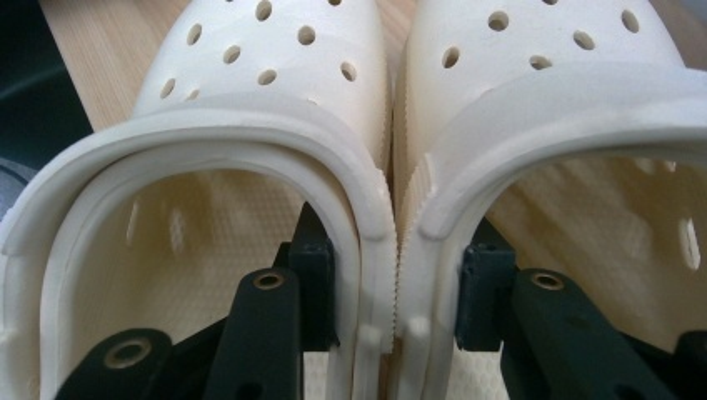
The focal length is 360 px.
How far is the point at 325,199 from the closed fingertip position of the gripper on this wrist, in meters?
0.038

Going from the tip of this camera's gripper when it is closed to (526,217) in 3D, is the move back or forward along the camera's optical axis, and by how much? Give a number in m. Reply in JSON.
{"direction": "forward", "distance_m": 0.069}

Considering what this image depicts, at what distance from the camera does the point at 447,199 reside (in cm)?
7.3

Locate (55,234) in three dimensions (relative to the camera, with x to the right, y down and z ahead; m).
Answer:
(-0.069, 0.008, 0.084)

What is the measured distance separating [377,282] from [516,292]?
0.093ft

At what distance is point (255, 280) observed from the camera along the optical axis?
6.9 centimetres

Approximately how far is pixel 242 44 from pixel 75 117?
0.269 metres

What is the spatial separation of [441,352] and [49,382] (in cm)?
9.7

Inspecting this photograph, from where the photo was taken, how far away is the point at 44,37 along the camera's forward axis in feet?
0.891

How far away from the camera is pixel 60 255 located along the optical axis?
8.5 cm

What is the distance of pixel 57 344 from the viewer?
0.089 meters

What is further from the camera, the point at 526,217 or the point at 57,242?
the point at 526,217

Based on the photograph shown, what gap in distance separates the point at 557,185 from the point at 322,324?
0.508 ft

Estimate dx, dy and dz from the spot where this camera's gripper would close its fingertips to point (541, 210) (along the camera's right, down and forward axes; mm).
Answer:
(85, -1, 68)

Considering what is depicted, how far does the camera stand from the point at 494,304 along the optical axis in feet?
0.248

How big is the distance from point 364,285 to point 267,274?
22 millimetres

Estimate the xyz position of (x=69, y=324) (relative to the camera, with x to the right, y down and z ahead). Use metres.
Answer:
(-0.071, 0.031, 0.090)

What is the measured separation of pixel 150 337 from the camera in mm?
59

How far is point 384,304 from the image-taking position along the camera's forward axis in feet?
0.268

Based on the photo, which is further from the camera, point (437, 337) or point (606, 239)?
point (606, 239)

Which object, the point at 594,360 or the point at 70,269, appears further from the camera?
the point at 70,269

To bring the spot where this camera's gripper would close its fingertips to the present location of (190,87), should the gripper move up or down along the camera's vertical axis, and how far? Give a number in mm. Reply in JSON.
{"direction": "up", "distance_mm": 40}

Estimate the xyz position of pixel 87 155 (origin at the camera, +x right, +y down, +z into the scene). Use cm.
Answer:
(-5.4, -0.9, 7.4)

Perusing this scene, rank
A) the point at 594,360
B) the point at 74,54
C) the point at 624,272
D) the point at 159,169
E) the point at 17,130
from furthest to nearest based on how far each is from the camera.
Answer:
the point at 17,130 → the point at 74,54 → the point at 624,272 → the point at 159,169 → the point at 594,360

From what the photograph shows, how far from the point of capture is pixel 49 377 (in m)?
0.090

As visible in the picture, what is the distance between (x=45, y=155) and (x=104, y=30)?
0.152m

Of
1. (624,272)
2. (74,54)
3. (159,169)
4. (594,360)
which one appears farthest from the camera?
(74,54)
